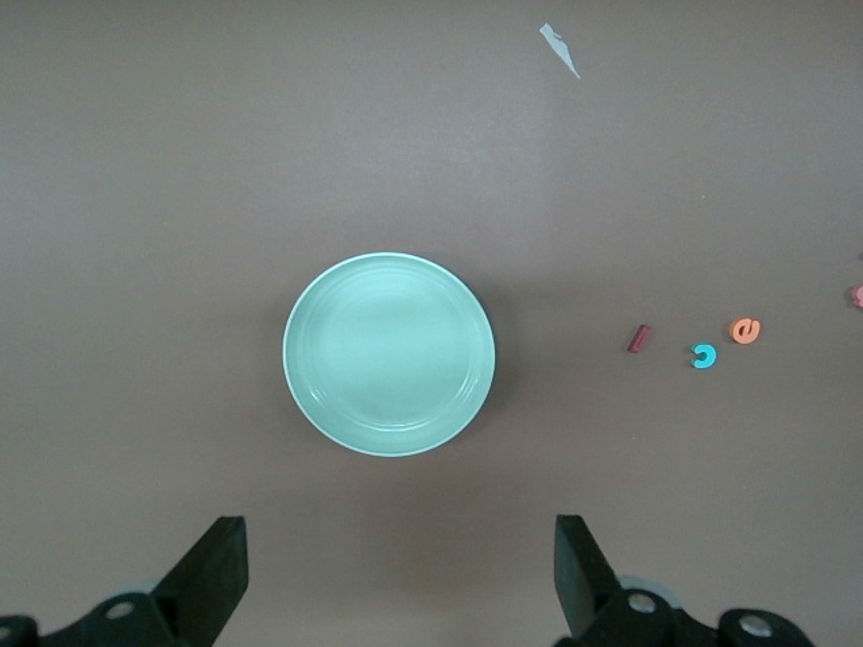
After a vertical cut through the gripper's center, which piece, right or left, should I keep to hold on to the paper scrap located at (561, 50)?
[A] left
[B] right
B
Suppose the picture is shown in a mirror. Does the paper scrap located at (561, 50) then appear on the right?
[A] no
[B] yes
A
